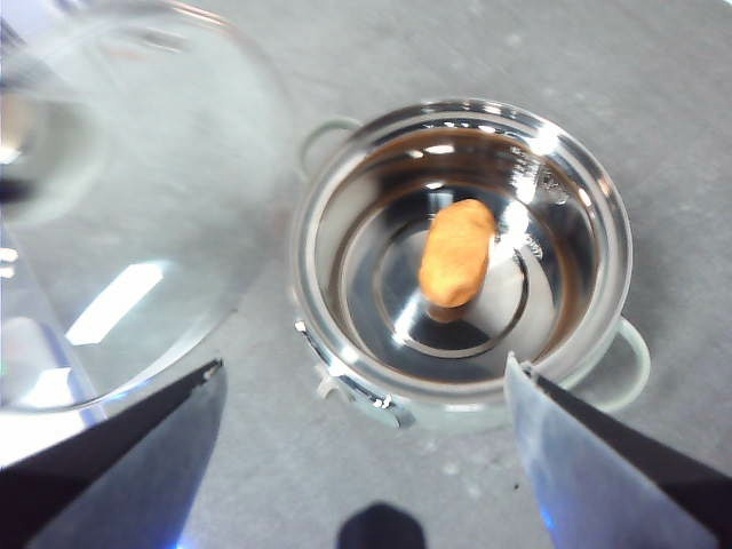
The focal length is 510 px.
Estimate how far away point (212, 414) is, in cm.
11.8
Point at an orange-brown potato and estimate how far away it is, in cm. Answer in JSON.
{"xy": [456, 253], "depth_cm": 38.9}
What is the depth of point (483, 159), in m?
0.418
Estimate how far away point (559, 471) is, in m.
0.107
